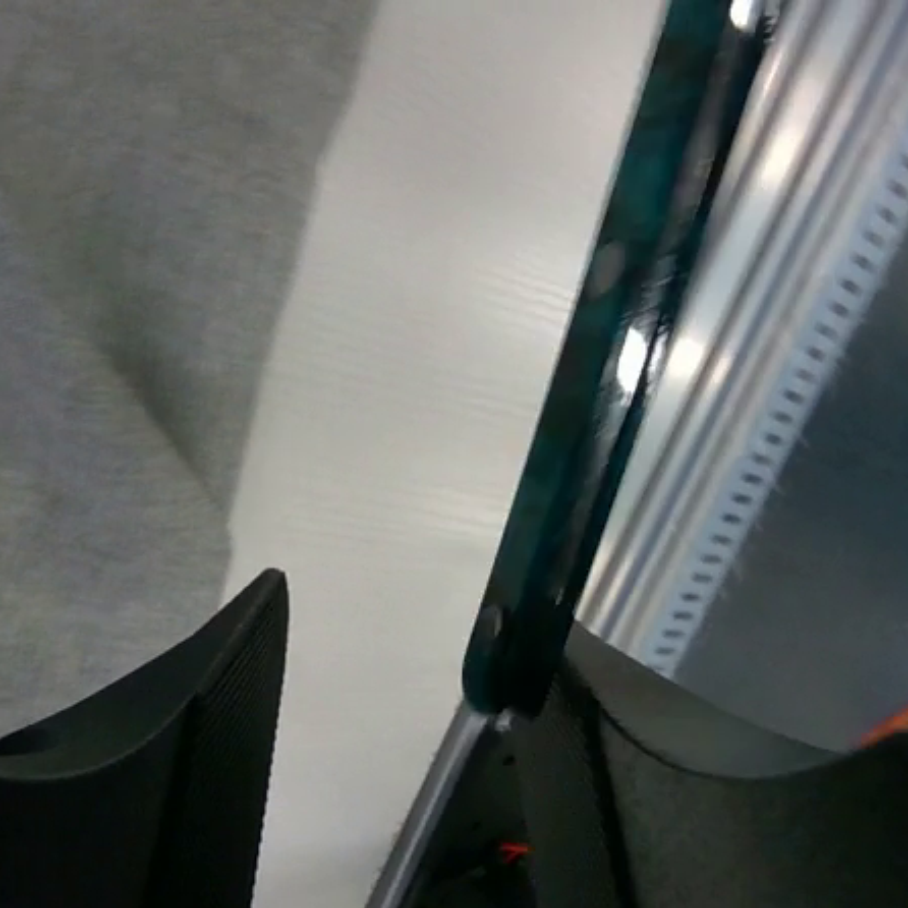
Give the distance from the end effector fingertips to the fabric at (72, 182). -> about 118 mm
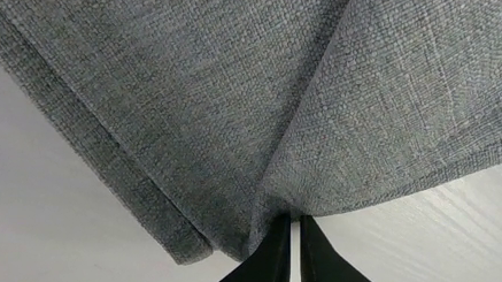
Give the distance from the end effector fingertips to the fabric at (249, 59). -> about 62 mm
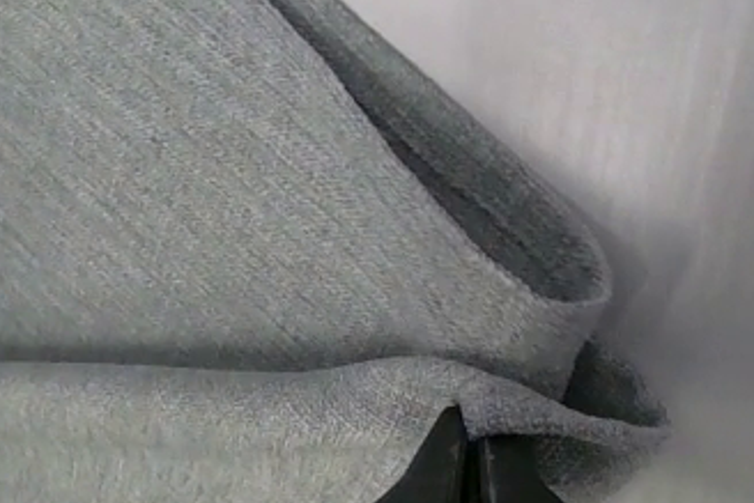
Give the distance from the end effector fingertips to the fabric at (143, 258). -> about 94 mm
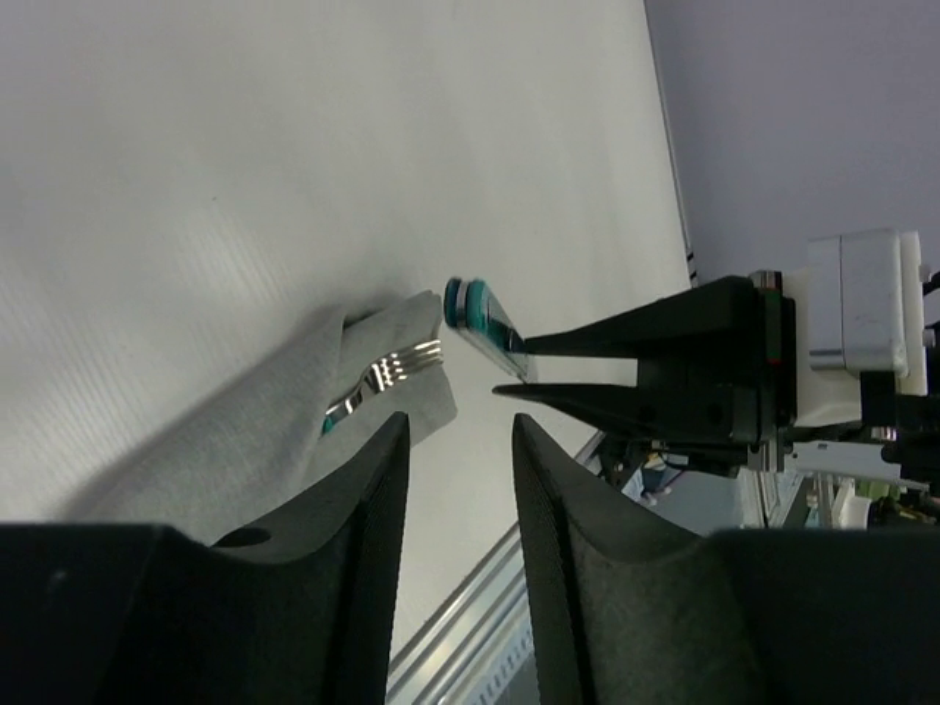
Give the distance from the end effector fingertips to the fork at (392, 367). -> about 261 mm
